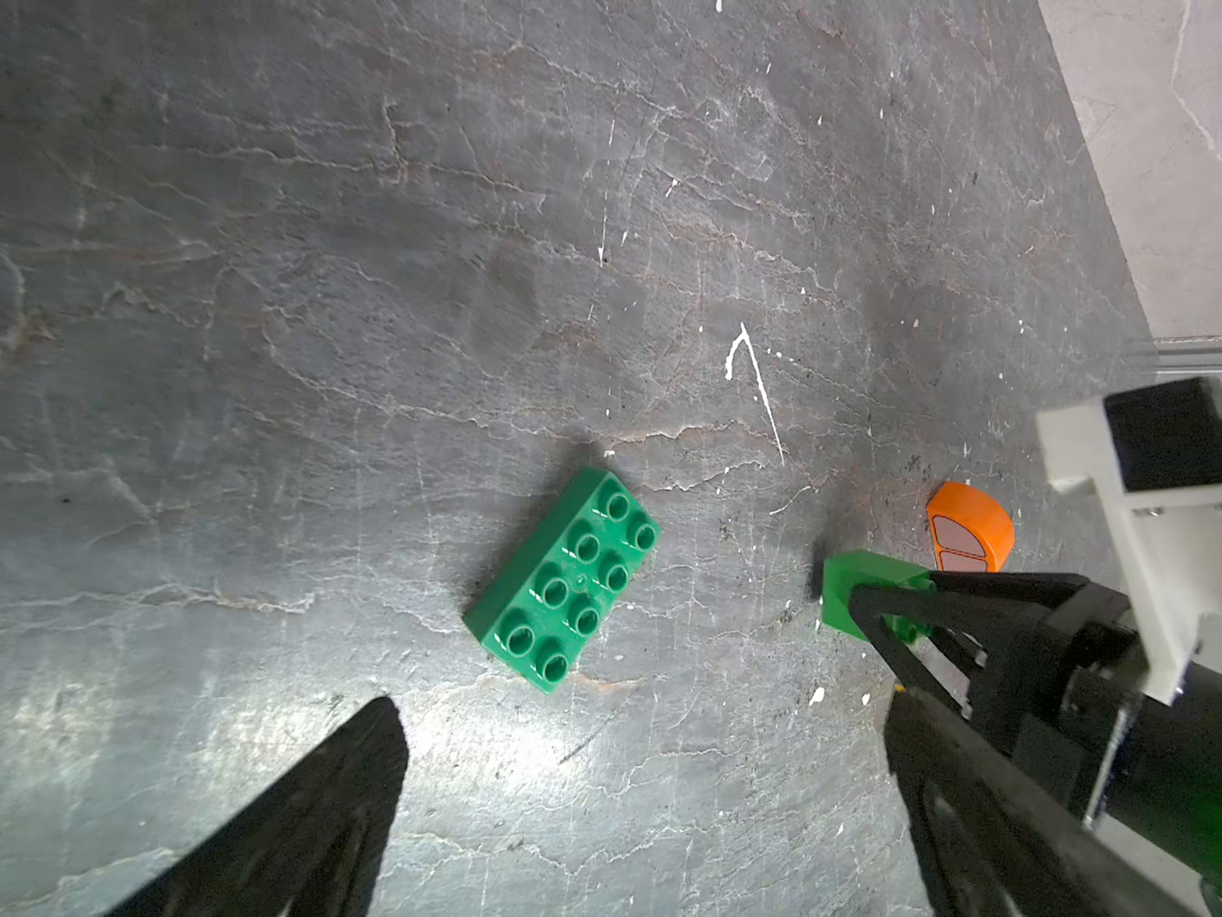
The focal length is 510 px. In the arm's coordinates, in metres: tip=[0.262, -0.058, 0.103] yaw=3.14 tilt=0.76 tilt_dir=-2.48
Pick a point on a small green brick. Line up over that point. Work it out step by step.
Small green brick: at (847, 579)
Where the gripper would land: (505, 612)
Offset right in the picture ≈ 0.170 m
Offset up in the picture ≈ -0.019 m (as if seen from straight overhead; perspective puts the point's pixel above the landing spot)
Picture right, in the arm's axes = (cos(yaw), sin(yaw)) = (cos(3.14), sin(3.14)) = (-1.000, 0.002)
Picture up, in the arm's axes = (-sin(yaw), cos(yaw)) = (-0.002, -1.000)
Move = offset right × picture right + offset up × picture up = 0.170 × (-1.000, 0.002) + (-0.019) × (-0.002, -1.000) = (-0.170, 0.019) m
New position = tip + move = (0.262, -0.058) + (-0.170, 0.019) = (0.092, -0.039) m
Length of the move = √((-0.170)² + 0.019²) = 0.171 m
Lined up already (within 0.02 m)? 0.171 ≥ 0.02, so no
